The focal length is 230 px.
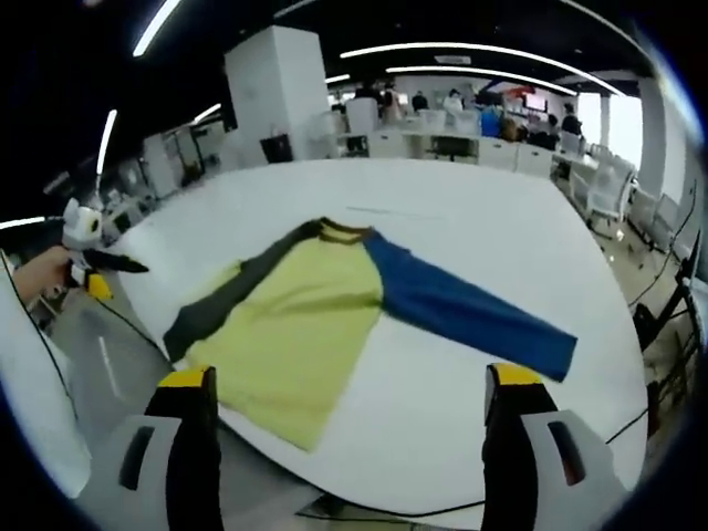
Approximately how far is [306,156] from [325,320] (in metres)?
3.066

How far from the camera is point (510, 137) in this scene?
1636mm

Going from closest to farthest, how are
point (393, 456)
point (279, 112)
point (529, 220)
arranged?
point (393, 456), point (529, 220), point (279, 112)

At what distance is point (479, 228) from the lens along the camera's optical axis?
481 mm

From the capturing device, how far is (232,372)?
0.902ft

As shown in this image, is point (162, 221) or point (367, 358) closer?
point (367, 358)

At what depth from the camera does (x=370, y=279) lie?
0.389 meters

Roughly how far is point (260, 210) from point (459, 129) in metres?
2.203

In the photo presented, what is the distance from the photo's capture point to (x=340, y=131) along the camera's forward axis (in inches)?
99.52

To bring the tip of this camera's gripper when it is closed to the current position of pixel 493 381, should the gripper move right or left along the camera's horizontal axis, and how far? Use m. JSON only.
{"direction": "right", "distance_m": 0.050}

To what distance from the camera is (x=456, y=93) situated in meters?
4.379

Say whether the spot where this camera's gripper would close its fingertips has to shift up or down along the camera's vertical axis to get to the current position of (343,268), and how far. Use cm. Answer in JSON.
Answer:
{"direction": "up", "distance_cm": 5.1}

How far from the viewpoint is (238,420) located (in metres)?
0.220

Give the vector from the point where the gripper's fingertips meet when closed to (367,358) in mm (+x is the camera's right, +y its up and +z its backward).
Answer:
(11, -62, -152)

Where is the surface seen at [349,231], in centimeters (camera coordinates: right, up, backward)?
(-0.2, 7.6, -51.5)

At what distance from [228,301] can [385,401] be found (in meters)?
0.313

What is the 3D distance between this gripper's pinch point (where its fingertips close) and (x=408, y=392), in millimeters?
149

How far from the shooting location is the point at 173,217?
39.85 inches

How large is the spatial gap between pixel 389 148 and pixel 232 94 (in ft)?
8.431

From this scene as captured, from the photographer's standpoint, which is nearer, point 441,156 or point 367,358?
point 367,358

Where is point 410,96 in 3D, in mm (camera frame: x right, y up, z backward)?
(1937, 5397, -5875)

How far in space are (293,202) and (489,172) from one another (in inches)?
31.92

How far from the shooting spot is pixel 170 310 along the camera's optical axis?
0.401m

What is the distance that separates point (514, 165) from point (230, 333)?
2.494m

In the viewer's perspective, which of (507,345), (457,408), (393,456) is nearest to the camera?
(393,456)

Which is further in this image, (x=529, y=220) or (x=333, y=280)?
(x=529, y=220)

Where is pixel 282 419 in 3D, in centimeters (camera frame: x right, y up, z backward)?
(-7.7, -17.6, -22.0)
